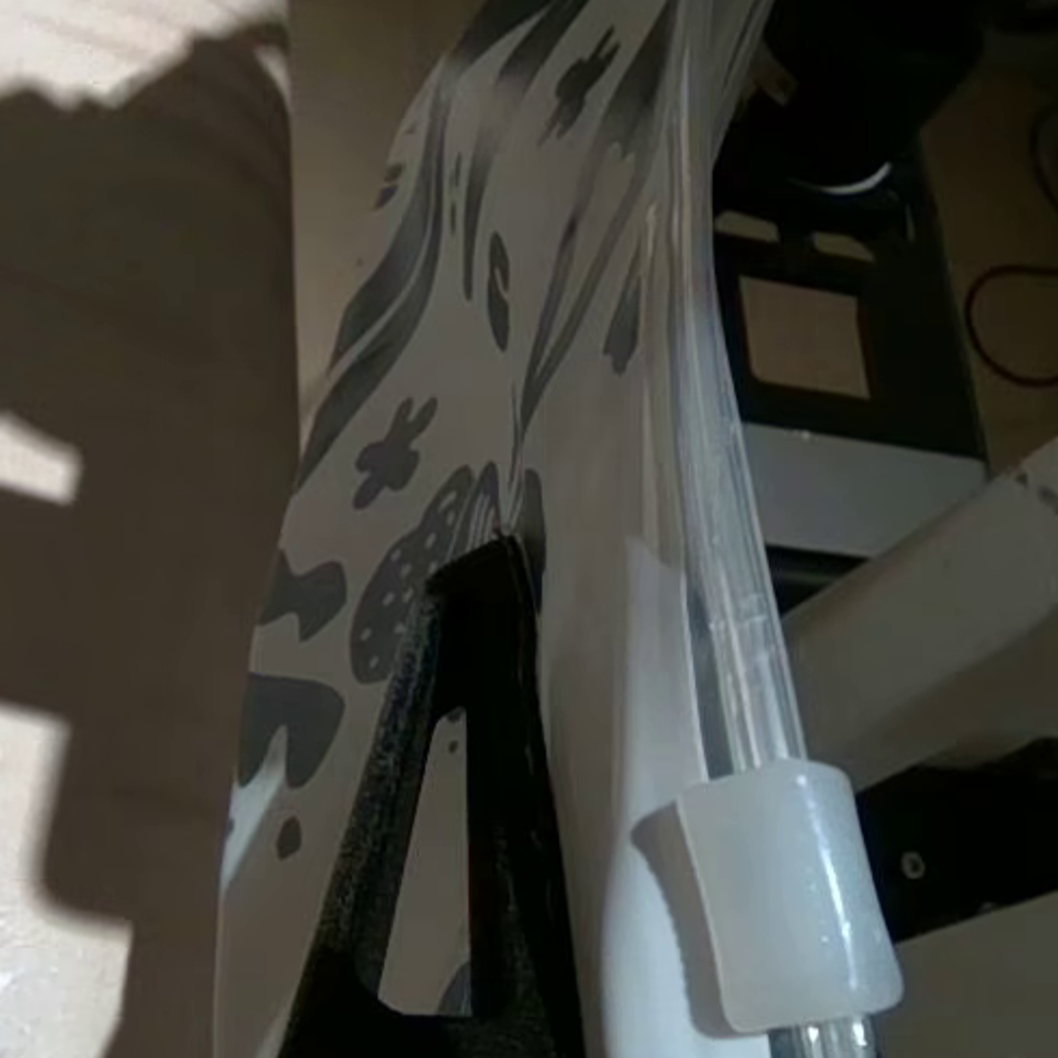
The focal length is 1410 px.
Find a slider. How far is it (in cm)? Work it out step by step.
Location: (771, 888)
Endpoints: (731, 775), (798, 1026)
Size in the image = sqrt((798 - 731)**2 + (1026 - 775)**2) = 260 px
Actual size ~ 1.2 cm
Depth = focal length * actual size / size in the image = 1410 * 1.2 / 260 = 6.5 cm
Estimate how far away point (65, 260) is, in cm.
26.1
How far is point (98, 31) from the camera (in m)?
0.283
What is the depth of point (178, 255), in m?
0.271
